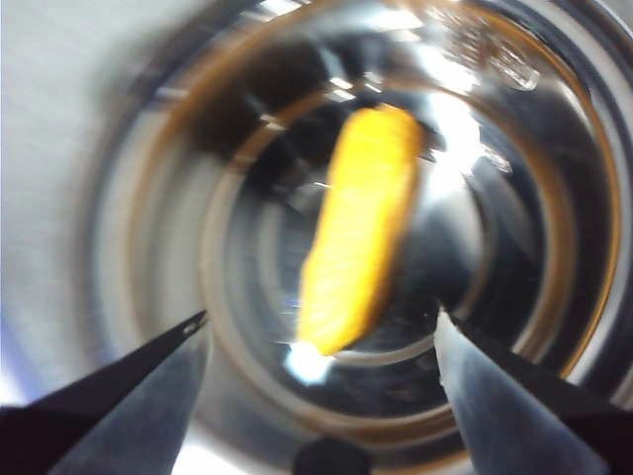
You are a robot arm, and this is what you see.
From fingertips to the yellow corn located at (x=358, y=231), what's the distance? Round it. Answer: 8 cm
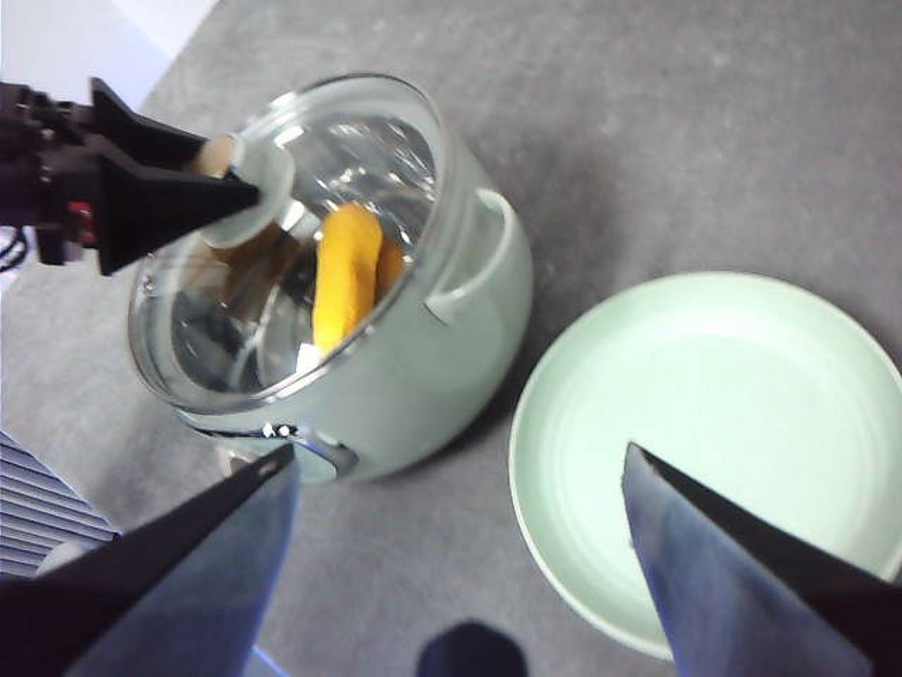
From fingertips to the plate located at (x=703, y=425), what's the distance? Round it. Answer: 26 cm
